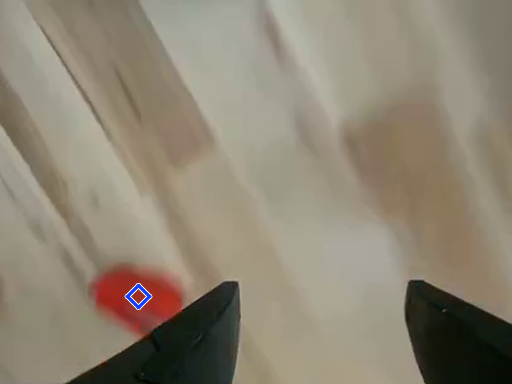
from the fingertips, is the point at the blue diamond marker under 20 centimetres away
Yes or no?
Yes
